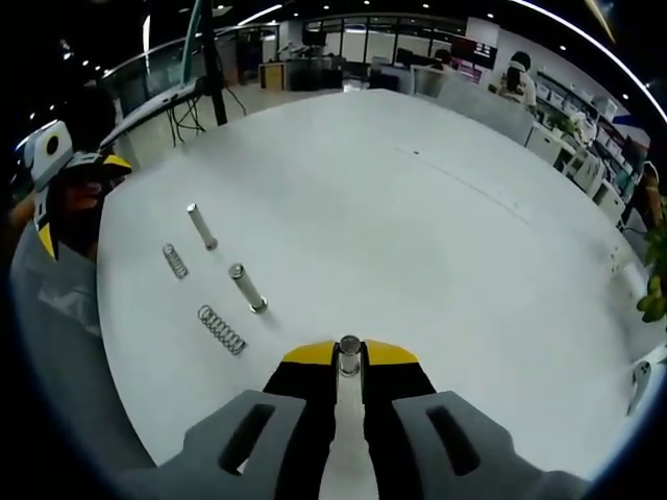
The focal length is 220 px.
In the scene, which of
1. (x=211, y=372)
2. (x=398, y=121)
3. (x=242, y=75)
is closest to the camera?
(x=211, y=372)

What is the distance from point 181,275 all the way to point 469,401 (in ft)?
0.993

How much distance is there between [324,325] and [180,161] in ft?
1.527

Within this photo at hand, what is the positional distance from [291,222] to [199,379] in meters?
0.192

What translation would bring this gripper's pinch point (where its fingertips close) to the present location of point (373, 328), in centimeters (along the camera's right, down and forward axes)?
(2.2, 0.5, 4.8)

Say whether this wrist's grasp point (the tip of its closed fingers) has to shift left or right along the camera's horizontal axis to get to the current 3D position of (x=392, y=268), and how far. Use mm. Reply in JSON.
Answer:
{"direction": "right", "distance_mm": 46}

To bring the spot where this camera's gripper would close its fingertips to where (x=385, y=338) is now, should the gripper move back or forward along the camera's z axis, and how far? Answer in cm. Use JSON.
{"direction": "forward", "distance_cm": 4.3}

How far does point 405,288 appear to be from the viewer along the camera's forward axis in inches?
7.87

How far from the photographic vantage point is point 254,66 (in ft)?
12.218

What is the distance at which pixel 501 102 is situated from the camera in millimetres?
607

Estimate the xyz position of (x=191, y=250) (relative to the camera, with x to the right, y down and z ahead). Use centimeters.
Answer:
(-17.6, 0.3, 21.7)

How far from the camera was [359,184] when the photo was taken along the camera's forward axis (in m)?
0.303

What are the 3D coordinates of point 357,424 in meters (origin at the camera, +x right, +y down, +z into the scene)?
(0.012, 0.128, 0.123)

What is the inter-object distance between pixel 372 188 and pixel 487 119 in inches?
34.13

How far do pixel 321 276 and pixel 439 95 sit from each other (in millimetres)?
1082

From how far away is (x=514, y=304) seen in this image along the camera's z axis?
186 millimetres

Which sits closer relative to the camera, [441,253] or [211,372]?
[211,372]

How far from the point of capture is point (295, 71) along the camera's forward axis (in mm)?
3645

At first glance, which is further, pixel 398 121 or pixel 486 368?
pixel 398 121

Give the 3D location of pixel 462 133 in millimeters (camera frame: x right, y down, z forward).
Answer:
(361, -343, 531)

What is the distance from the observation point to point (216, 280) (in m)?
0.195

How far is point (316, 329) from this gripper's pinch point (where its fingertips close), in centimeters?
5.3

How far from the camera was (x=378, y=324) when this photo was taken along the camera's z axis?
177 millimetres

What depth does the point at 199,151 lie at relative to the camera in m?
0.391

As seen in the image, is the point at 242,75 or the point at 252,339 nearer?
the point at 252,339

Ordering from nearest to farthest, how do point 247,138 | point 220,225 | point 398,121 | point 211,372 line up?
point 211,372 → point 220,225 → point 247,138 → point 398,121

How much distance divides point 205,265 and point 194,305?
4.9cm
